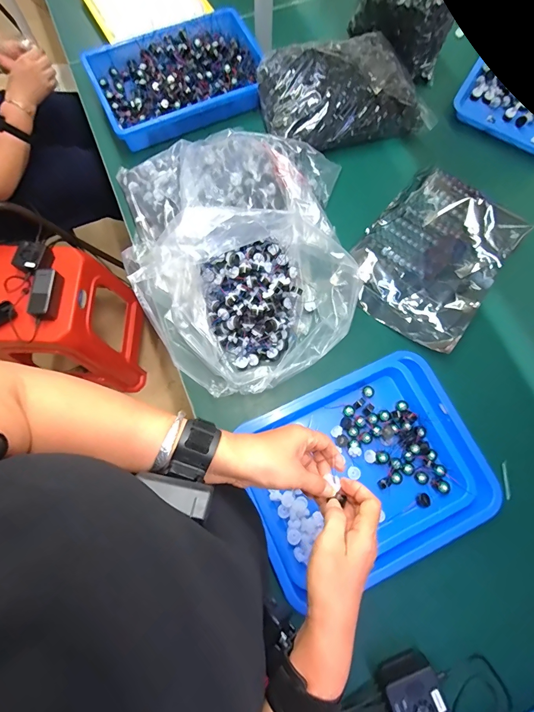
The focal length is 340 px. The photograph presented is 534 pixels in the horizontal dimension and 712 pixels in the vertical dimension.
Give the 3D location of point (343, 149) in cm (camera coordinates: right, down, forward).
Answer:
(17.3, -46.8, 77.6)

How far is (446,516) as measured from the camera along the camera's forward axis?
1.788ft

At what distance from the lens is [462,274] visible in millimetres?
652

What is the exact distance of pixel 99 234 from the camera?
149.2 centimetres

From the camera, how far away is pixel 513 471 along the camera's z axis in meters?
0.640

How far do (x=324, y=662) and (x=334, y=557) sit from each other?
78 mm

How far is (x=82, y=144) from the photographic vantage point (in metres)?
1.012

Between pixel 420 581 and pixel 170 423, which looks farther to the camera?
pixel 420 581

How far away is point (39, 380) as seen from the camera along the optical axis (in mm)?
289

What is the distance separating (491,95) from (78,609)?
1.146 meters

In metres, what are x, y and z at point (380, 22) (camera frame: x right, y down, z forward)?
(0.252, -0.742, 0.764)

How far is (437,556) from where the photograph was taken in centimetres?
61.9

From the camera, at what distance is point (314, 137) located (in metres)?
0.711

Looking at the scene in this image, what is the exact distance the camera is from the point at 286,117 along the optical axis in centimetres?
70.8

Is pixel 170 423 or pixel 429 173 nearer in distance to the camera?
pixel 170 423

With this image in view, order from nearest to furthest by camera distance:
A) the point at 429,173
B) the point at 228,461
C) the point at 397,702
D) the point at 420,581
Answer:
the point at 228,461, the point at 397,702, the point at 420,581, the point at 429,173

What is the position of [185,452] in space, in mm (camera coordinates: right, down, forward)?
(-74, 88, 310)

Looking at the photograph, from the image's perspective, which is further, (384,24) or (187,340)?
(384,24)

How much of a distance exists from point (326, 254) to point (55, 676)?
602 millimetres

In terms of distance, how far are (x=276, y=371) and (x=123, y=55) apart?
2.697ft

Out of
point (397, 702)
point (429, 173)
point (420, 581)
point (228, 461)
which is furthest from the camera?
point (429, 173)

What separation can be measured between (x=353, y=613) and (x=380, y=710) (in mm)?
347

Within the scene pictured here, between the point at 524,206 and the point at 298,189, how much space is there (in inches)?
20.50
